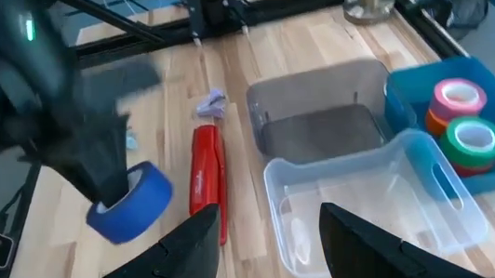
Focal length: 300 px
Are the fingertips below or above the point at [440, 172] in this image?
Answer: below
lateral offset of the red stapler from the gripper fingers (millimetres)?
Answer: left: 62
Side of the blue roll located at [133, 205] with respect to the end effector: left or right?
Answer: left
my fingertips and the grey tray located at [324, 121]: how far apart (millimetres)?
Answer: 399
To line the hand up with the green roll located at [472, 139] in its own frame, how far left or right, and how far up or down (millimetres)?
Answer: right: 270, then down: 48
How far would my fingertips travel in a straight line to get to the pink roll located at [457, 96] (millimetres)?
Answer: 424
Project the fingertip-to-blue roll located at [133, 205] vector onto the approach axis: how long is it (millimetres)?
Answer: 101
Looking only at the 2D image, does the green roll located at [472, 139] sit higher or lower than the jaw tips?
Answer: higher
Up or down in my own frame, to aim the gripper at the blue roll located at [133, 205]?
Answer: down
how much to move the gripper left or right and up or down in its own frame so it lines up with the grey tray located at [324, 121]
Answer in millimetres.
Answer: right: 114, then down: 52
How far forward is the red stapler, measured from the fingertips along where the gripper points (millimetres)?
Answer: 255
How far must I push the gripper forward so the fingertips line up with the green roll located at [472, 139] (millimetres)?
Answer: 261
